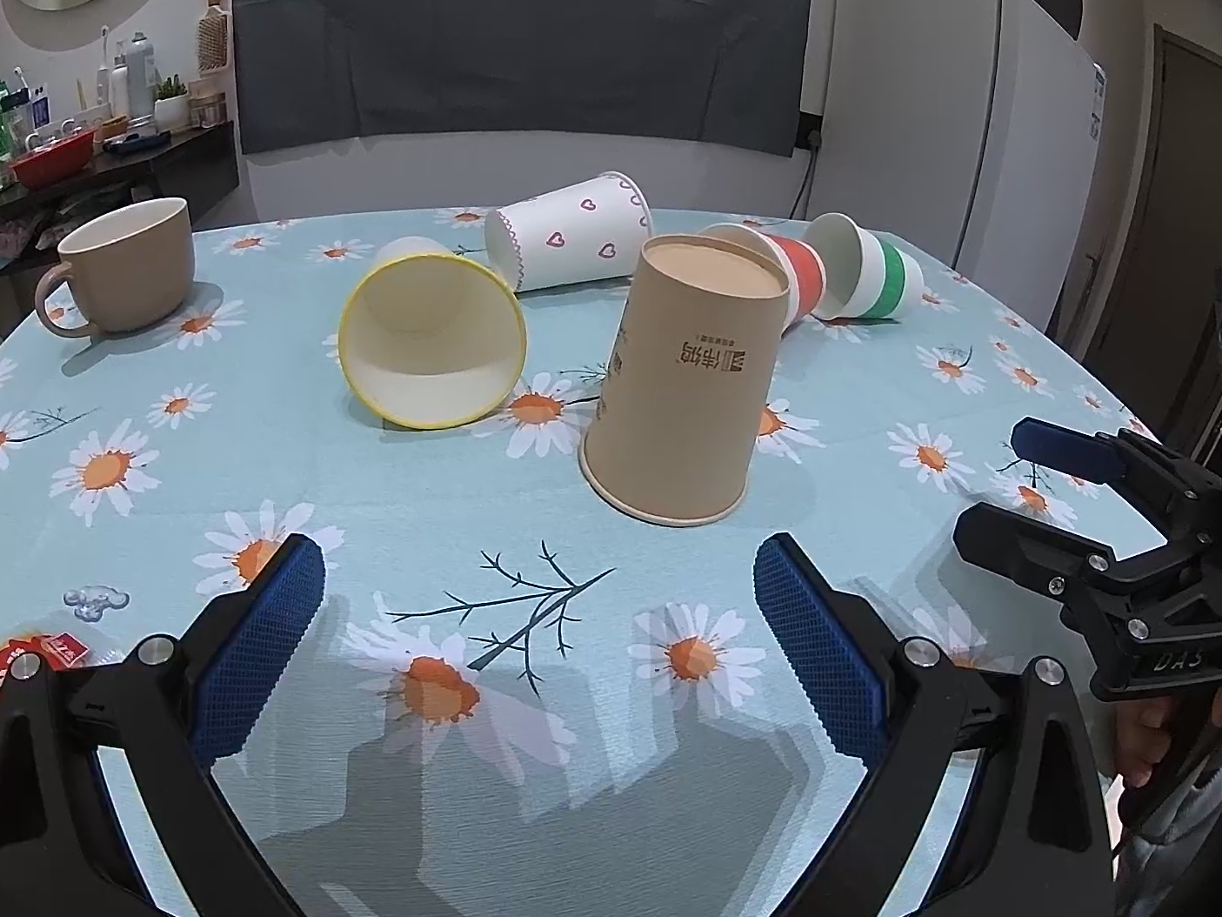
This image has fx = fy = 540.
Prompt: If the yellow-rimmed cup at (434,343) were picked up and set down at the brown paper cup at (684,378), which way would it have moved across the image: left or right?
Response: right

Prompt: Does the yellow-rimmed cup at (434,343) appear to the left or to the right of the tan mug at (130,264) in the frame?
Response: right

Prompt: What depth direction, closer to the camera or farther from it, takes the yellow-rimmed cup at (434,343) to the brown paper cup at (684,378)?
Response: closer

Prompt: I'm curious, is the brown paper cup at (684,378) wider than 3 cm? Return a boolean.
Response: true

